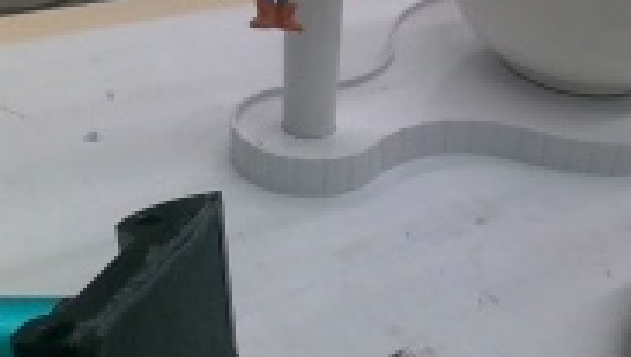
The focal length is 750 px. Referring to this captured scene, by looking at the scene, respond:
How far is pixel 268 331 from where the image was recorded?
21.6 cm

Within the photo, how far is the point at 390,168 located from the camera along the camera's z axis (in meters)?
0.29

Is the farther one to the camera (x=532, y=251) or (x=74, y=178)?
(x=74, y=178)

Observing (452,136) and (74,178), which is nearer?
(74,178)

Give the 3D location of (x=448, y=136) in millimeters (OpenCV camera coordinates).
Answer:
(55, -17, 301)

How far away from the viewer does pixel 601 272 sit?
246 millimetres

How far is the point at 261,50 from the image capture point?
37.8 cm

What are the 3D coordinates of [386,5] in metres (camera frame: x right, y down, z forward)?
(0.040, -0.093, 0.412)

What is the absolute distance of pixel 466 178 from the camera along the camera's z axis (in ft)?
0.95

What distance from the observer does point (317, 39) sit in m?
0.27

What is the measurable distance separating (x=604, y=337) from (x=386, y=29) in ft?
0.69

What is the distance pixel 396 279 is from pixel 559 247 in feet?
0.21

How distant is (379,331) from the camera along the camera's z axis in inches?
8.56

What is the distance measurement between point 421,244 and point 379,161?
4.6 centimetres

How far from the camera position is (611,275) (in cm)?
24.4

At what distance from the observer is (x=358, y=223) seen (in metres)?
0.26

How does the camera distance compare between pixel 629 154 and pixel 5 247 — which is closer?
pixel 5 247

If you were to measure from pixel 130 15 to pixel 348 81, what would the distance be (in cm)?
14.5

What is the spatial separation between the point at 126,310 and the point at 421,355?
14.6 centimetres

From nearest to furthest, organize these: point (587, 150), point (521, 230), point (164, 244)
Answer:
point (164, 244)
point (521, 230)
point (587, 150)

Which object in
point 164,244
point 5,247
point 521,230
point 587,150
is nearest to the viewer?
point 164,244

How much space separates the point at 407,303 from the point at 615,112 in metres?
0.15

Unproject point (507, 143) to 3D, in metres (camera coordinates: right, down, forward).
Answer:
(0.079, -0.014, 0.301)
